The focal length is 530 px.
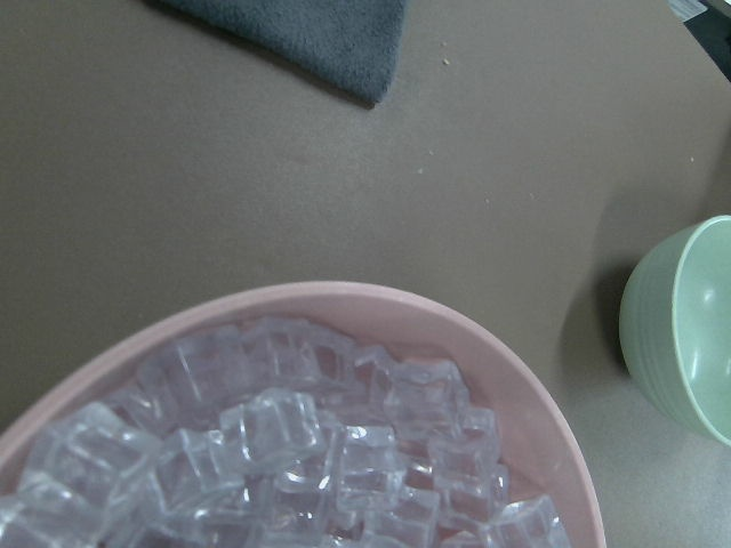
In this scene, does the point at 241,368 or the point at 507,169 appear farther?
the point at 507,169

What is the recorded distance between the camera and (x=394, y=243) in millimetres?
271

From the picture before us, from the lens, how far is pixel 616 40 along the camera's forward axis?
0.370 meters

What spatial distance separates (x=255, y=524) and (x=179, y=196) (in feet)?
0.438

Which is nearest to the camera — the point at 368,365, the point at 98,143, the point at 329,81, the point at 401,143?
the point at 368,365

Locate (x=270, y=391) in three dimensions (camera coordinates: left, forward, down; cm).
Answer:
(3.1, 17.0, 3.8)

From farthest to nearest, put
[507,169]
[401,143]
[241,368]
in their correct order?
[507,169] > [401,143] > [241,368]

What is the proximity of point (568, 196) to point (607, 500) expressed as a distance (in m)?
0.188

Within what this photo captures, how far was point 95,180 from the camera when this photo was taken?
21.1 cm

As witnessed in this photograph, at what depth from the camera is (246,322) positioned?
0.167 meters

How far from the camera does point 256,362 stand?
0.169 meters

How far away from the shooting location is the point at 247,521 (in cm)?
16.6

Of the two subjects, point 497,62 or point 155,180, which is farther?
point 497,62

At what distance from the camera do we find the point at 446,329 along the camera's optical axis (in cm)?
17.4

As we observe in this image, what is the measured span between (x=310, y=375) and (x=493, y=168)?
0.185m

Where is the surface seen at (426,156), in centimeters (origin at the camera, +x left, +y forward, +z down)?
(-3.2, 28.6, -6.2)

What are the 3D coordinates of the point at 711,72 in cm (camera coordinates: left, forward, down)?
(-27.6, 42.1, -16.0)

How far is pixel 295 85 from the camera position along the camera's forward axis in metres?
0.255

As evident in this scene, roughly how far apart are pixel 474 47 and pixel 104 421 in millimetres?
275

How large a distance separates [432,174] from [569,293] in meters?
0.117

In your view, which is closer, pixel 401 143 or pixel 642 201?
pixel 401 143

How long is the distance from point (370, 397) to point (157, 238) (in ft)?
0.362

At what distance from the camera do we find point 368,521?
0.188m
